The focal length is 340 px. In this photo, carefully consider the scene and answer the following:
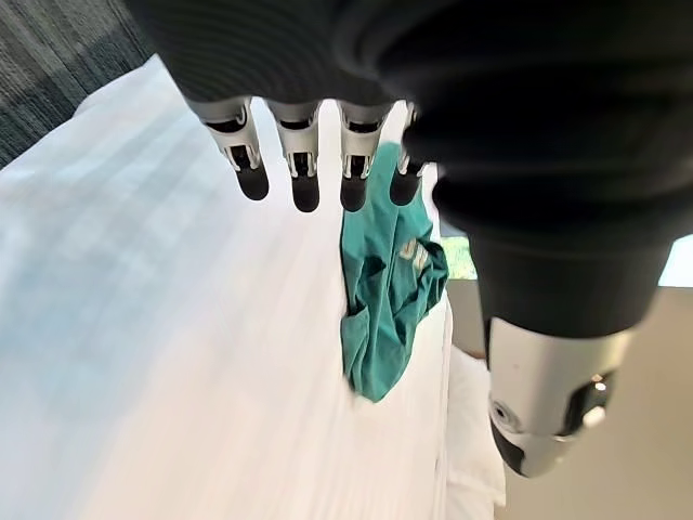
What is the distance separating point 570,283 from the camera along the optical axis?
0.058 m

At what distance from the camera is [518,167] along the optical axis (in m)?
0.050

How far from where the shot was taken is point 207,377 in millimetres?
189

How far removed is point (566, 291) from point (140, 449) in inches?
7.40

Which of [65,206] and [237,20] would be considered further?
[65,206]

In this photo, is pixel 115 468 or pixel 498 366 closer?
pixel 498 366

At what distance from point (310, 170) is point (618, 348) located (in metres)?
0.130

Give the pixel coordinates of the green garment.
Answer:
(384, 294)

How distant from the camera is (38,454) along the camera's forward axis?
0.144m

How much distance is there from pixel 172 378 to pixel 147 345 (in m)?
0.021

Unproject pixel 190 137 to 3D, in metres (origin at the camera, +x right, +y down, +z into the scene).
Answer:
(-0.125, -0.108, 0.259)

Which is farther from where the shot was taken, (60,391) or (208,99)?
(60,391)

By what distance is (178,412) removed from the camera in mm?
175

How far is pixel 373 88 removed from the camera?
0.222 ft

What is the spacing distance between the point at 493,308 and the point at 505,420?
0.037 m

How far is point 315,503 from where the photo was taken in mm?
271

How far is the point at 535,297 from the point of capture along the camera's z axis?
0.205 ft

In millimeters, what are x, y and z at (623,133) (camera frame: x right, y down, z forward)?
(35, -19, 44)
